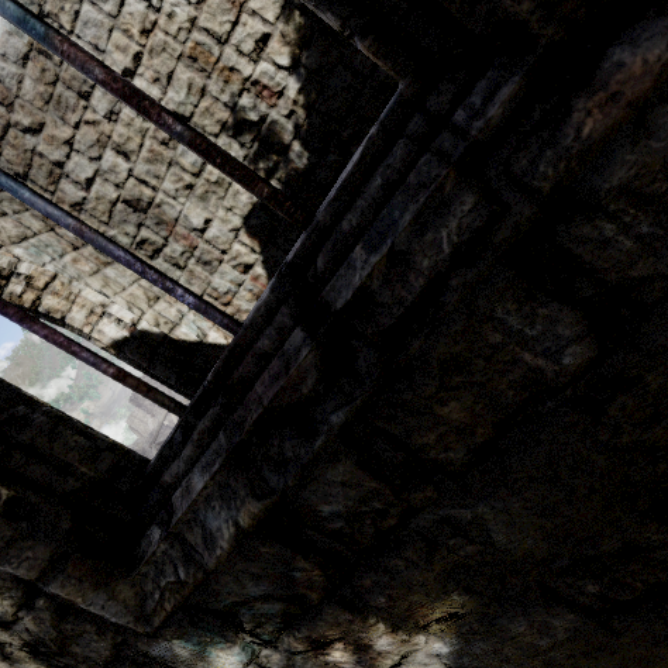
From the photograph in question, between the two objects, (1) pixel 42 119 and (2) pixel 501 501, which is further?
(1) pixel 42 119

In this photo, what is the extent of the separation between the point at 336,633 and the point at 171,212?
20.0 ft

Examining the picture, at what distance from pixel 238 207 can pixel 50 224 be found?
2591 mm

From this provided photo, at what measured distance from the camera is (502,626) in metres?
1.48

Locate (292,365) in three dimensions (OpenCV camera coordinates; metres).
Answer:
(-0.10, 0.08, 1.08)

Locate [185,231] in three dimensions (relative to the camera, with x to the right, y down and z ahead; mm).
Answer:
(-2189, -1461, 6526)

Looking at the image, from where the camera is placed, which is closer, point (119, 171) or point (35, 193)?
point (35, 193)

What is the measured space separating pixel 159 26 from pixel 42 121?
6.66 ft

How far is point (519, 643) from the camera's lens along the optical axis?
1497mm

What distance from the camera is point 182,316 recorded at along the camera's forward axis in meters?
6.28

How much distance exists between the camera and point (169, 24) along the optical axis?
5562mm

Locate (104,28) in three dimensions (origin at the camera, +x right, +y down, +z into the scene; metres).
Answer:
(-2.82, -3.69, 5.57)

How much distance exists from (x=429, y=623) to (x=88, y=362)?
141cm

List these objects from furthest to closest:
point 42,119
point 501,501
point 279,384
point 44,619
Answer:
point 42,119 > point 44,619 > point 501,501 > point 279,384

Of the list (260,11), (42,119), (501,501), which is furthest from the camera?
(42,119)

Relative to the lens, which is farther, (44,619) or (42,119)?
(42,119)

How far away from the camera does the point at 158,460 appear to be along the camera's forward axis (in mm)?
1425

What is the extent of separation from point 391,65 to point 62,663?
237 cm

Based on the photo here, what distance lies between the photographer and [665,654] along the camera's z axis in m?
1.50

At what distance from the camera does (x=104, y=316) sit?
5.20m

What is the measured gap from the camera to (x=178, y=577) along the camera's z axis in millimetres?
1353

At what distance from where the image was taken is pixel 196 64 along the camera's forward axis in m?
5.72

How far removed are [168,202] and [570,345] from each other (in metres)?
6.32
